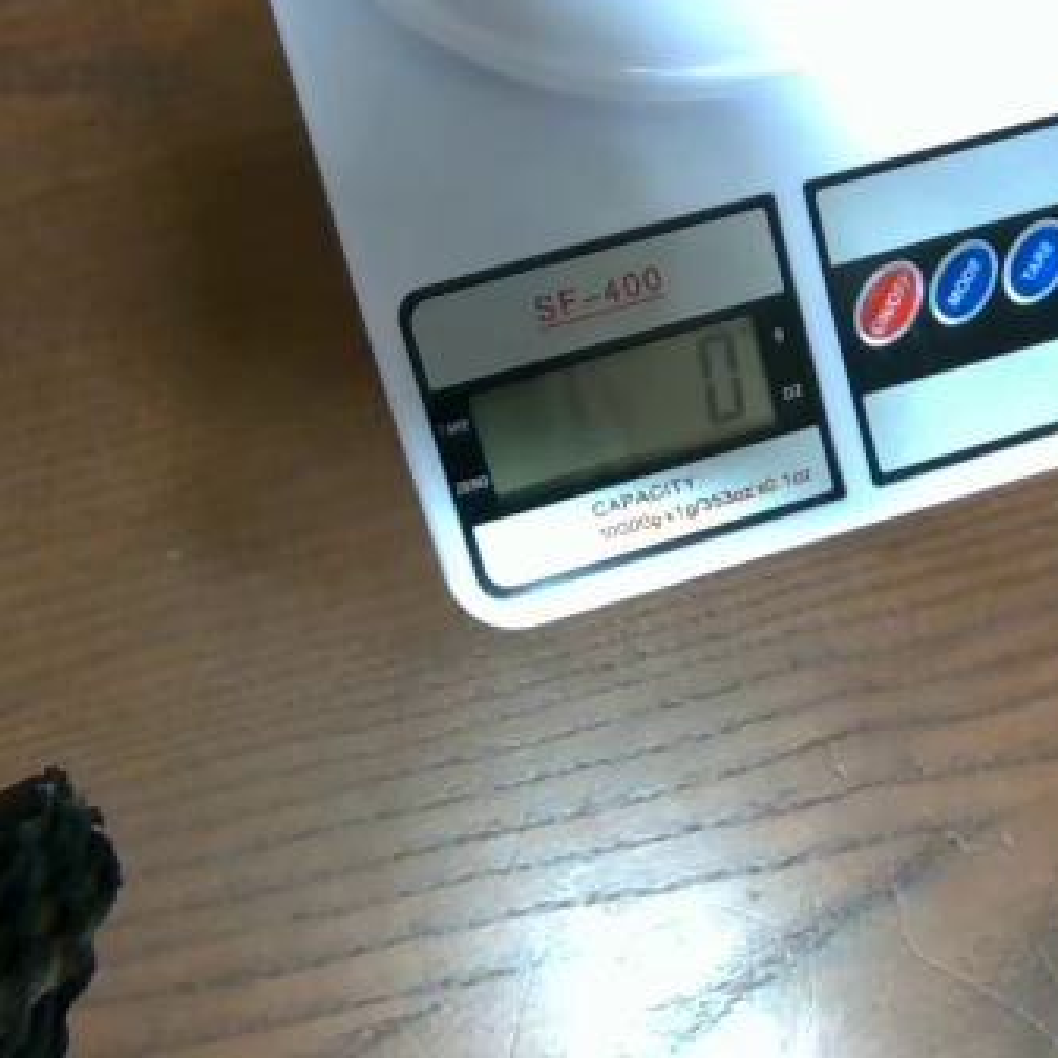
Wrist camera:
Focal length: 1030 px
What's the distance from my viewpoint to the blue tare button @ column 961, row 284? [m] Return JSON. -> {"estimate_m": 0.18}
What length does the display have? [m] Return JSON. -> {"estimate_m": 0.05}
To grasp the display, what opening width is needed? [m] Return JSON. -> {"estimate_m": 0.02}
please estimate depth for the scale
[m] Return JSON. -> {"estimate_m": 0.18}
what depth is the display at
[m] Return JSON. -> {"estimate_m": 0.18}
